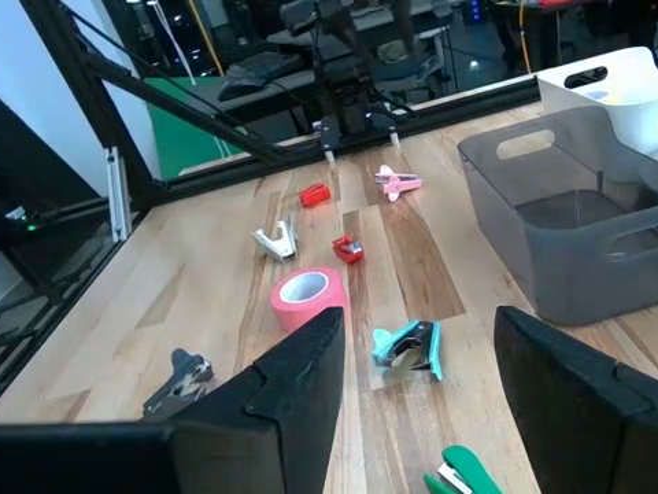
Suppose someone nudged the pink tape roll closer to the gripper. In the camera's view, would it shift left or right? Answer: right
Swiping the pink tape roll away from the gripper: left or right, from the camera's view? Answer: left
